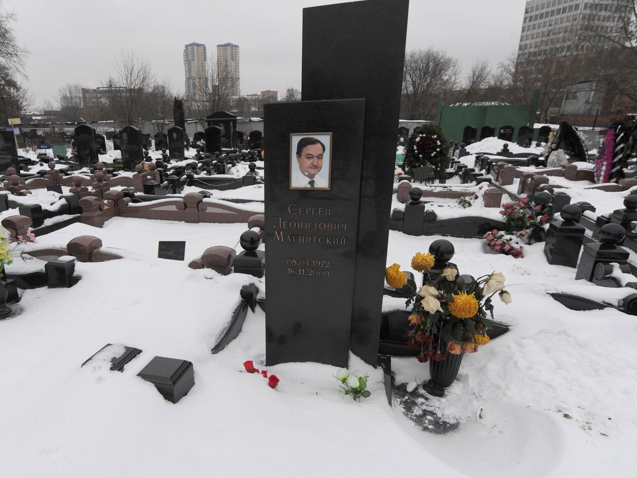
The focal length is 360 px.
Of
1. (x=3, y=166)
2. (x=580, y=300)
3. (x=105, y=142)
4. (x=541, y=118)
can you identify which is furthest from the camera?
(x=541, y=118)

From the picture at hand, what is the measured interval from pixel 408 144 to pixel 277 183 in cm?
1159

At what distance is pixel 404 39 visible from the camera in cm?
274

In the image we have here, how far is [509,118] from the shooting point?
3329 centimetres

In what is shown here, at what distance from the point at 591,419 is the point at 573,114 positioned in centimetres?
4270

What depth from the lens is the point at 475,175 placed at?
1546cm

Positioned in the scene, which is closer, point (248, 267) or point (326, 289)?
point (326, 289)

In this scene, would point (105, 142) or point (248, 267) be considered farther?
point (105, 142)

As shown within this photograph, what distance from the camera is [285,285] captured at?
334 centimetres

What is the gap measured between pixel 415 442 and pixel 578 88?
1703 inches

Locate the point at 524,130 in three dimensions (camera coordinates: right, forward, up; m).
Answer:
(17.23, 29.83, 9.12)

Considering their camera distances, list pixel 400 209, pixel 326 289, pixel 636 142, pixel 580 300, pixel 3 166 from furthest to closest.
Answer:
pixel 3 166
pixel 636 142
pixel 400 209
pixel 580 300
pixel 326 289

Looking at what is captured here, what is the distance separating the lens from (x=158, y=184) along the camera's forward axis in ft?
43.8

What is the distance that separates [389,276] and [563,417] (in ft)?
5.61

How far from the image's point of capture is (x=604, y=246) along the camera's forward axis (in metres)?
5.30

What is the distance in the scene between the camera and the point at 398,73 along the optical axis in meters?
2.82

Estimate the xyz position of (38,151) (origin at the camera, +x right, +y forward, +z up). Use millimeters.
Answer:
(-21144, 26620, 6615)

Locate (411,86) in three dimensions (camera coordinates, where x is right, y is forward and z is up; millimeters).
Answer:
(12687, 48391, 20833)

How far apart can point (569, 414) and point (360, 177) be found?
2461mm

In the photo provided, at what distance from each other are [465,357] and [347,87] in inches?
112

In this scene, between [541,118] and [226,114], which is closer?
[226,114]

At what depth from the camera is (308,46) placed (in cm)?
294

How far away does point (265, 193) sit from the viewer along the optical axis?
10.3 ft
